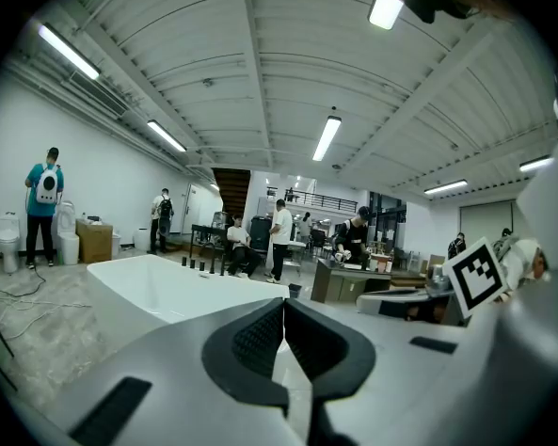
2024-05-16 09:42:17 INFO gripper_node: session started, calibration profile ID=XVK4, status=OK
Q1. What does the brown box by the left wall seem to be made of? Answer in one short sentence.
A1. It seems to be made of cardboard.

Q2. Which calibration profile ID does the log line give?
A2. Profile ID XVK4

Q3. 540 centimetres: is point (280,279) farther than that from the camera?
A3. No

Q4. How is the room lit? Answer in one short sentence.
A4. Long bright white light fixtures on the ceiling light the room.

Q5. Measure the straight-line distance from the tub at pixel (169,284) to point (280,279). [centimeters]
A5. 222 centimetres

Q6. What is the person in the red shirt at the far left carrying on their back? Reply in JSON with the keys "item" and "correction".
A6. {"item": "a pale backpack", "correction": "The person's shirt is blue, not red."}

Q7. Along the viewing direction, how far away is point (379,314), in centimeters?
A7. 14 centimetres

